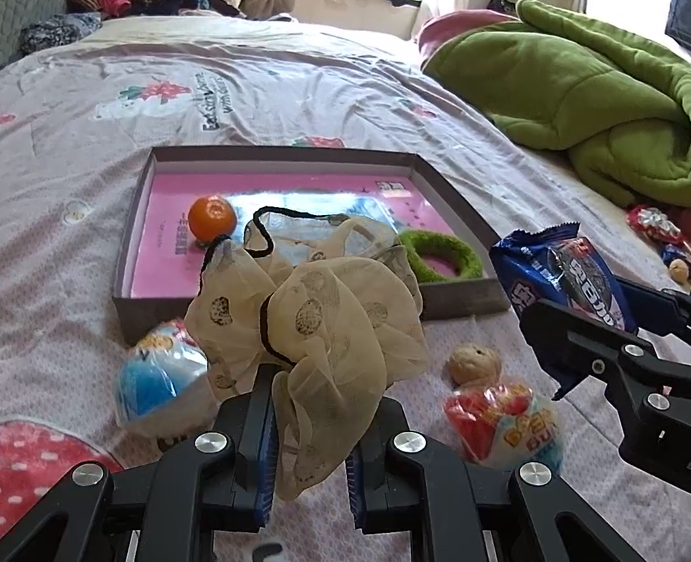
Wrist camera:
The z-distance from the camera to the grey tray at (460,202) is 39 cm.
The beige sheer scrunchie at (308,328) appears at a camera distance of 10 cm.
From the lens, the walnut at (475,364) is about 23 cm away.
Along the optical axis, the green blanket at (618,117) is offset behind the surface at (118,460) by 42 cm.
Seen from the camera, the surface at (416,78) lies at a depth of 78 cm.
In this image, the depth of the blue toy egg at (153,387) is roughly 16 cm.
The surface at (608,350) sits 12 cm from the camera.
